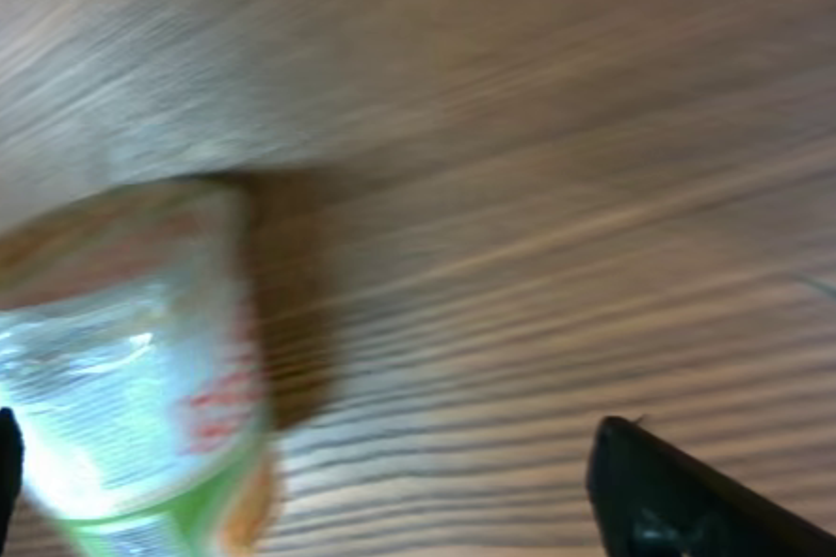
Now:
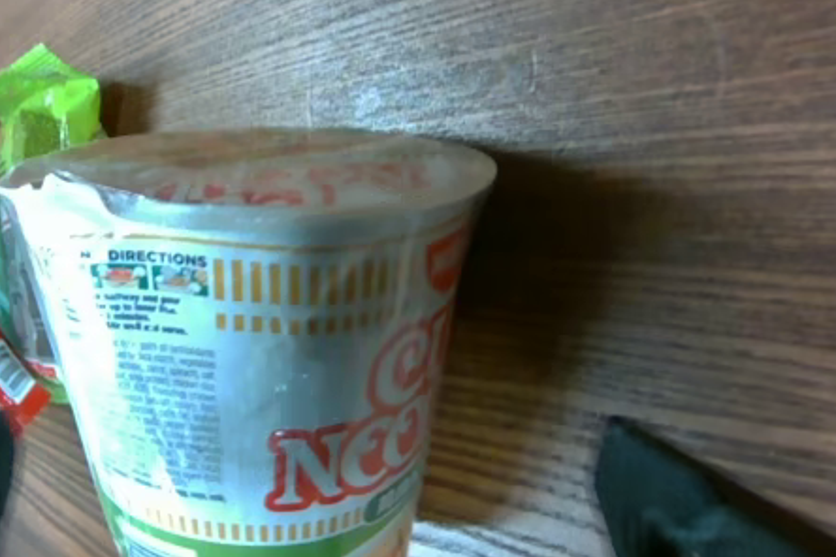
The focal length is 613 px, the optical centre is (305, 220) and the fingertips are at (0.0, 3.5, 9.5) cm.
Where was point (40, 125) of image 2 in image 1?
out of view
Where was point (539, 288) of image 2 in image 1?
[287, 242]
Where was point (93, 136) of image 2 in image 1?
out of view
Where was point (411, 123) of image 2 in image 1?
[159, 162]
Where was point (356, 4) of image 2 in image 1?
[86, 85]
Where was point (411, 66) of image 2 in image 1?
[145, 123]
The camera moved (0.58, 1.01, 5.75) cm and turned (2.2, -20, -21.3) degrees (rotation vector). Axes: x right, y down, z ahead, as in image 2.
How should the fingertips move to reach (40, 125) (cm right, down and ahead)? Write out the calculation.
Match in image 1: out of view, so can't triangulate
Depth by eye ≈ 25.9 cm
Right of the camera = (x - centre x) · depth / focal length = (40 - 305) · 25.9 / 613 = -11.2 cm
Down from the camera = (y - centre y) · depth / focal length = (125 - 220) · 25.9 / 613 = -4.0 cm
From the fingertips = (right, down, depth) - fingertips = (-11.2, -4.0, 25.9) - (0.0, 3.5, 9.5) = (-11.2, -7.5, 16.4) cm
Between the fingers? no
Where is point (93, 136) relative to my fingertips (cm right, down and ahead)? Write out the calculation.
Match in image 1: out of view, so can't triangulate
Depth by eye ≈ 25.0 cm
Right of the camera = (x - centre x) · depth / focal length = (93 - 305) · 25.0 / 613 = -8.6 cm
Down from the camera = (y - centre y) · depth / focal length = (136 - 220) · 25.0 / 613 = -3.4 cm
From the fingertips = (right, down, depth) - fingertips = (-8.6, -3.4, 25.0) - (0.0, 3.5, 9.5) = (-8.6, -6.9, 15.5) cm
Between the fingers? no
